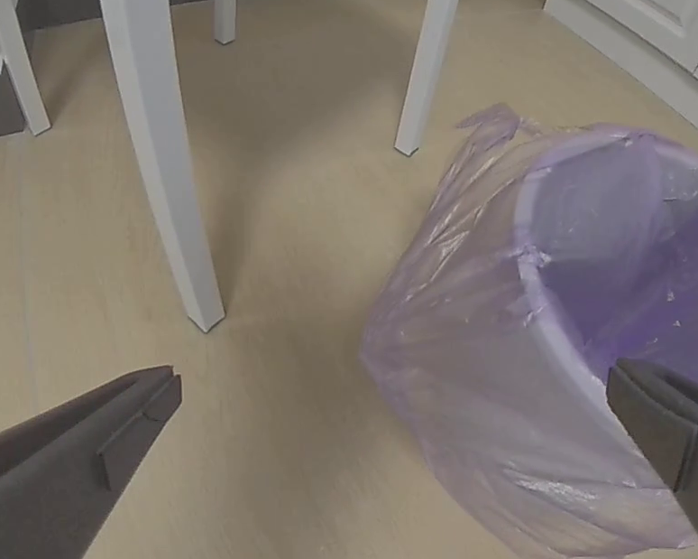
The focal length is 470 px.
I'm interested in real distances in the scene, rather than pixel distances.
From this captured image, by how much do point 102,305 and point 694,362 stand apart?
19.81 inches

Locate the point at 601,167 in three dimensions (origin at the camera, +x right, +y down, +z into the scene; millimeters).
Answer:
(167, -67, 277)

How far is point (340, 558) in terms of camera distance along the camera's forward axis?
0.353 metres

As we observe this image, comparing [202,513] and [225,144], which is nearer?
[202,513]

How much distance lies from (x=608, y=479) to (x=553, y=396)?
48mm

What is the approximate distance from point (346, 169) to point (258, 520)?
38.9cm

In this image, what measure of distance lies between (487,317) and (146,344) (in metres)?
0.324

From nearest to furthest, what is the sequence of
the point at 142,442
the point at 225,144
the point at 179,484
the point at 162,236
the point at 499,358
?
the point at 142,442 < the point at 499,358 < the point at 162,236 < the point at 179,484 < the point at 225,144

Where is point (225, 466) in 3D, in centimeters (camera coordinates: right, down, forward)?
(-9.9, 15.4, 37.9)

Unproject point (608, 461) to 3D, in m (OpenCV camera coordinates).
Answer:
(0.107, 0.083, 0.186)

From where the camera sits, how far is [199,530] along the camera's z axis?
1.152 feet

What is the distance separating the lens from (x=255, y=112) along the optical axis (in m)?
0.603

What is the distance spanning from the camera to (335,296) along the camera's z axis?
473 mm

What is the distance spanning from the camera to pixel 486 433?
0.722 ft

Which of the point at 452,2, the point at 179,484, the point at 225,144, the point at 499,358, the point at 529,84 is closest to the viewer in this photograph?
the point at 499,358

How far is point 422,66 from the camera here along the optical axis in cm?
48.1

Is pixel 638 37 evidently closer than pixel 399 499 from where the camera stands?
No

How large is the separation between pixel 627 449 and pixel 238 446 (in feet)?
0.978

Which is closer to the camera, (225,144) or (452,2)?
(452,2)

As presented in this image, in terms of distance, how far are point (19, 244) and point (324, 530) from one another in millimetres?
407

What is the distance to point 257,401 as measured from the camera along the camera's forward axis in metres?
0.410

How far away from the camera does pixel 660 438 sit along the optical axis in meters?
0.073

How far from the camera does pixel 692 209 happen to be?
28.4 centimetres
